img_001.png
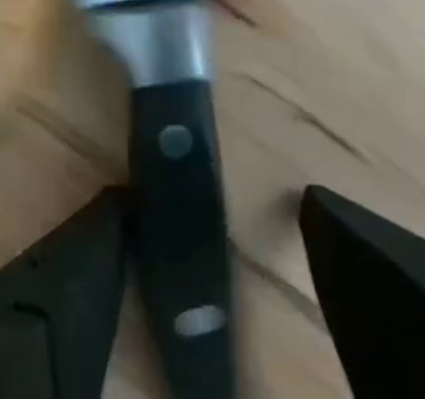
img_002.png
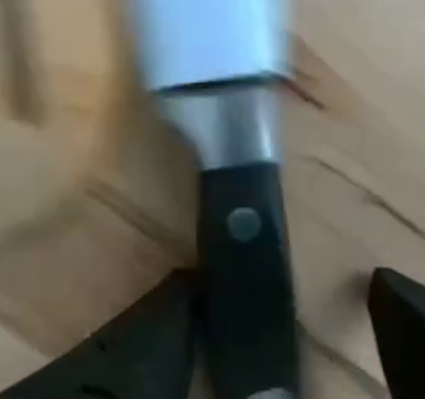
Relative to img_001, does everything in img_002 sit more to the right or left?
Right.
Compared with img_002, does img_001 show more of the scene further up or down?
Down.
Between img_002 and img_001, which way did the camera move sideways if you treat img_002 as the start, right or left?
Right.
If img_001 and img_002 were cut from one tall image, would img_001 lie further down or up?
Down.
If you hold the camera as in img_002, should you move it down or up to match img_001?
Down.
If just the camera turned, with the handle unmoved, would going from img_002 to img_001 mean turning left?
No.
